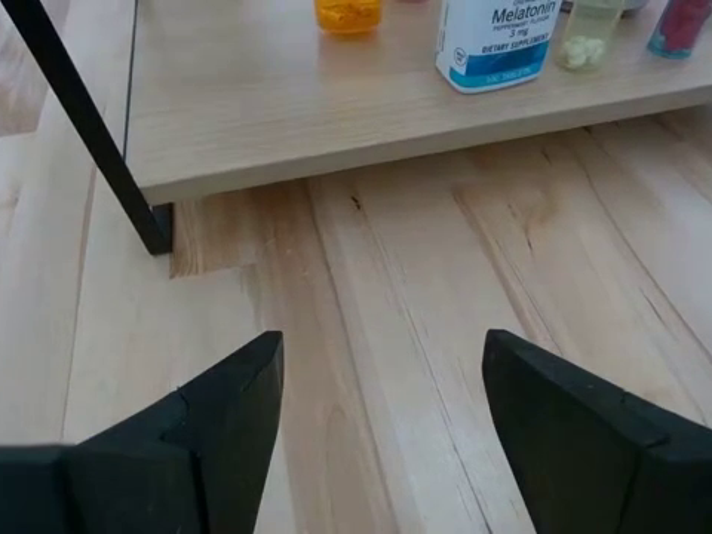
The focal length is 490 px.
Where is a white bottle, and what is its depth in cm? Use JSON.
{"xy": [494, 34], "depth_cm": 21.8}
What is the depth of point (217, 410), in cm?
7.0
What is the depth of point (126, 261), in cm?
24.9
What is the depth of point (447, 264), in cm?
24.1
